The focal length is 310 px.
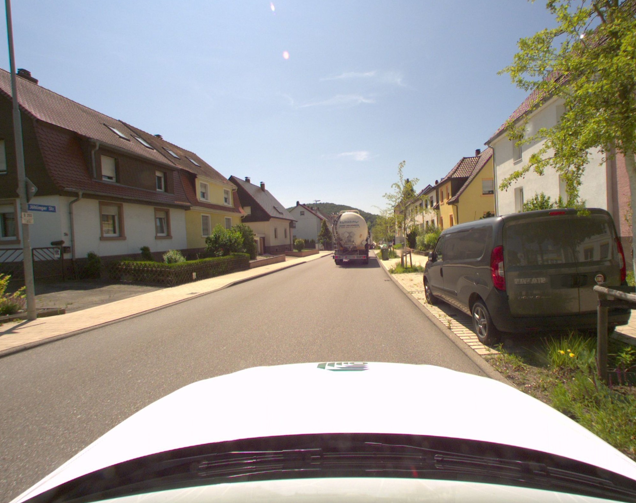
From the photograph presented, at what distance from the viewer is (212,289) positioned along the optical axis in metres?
11.7

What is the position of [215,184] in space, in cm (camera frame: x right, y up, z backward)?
(-807, 527, -2527)

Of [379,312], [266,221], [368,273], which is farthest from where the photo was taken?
[266,221]

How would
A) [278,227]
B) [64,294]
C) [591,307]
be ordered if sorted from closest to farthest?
[591,307] → [64,294] → [278,227]

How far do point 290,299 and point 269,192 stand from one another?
4214 centimetres

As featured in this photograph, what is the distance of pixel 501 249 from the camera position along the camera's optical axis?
12.8ft

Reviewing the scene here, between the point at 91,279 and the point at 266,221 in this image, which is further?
the point at 266,221

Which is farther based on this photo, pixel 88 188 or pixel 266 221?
pixel 266 221

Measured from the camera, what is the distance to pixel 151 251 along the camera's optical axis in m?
18.2

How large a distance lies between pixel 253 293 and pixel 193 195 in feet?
48.0

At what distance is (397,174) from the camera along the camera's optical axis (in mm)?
15621

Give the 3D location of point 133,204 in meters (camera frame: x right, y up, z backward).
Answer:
(-9.59, 2.43, -17.01)

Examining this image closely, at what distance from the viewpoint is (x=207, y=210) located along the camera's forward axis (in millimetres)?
23362

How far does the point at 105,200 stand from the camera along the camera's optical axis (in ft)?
48.5

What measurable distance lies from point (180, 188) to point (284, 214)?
23642mm

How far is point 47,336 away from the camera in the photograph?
5715 mm

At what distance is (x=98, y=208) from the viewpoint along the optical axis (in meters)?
15.0

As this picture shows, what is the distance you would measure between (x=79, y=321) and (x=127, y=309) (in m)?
1.24

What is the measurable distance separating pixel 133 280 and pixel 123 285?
425 mm

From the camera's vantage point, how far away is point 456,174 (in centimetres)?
2754

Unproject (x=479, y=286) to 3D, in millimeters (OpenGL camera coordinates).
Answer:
(2281, -478, -4229)

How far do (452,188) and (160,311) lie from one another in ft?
86.5

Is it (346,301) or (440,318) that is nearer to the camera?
(440,318)
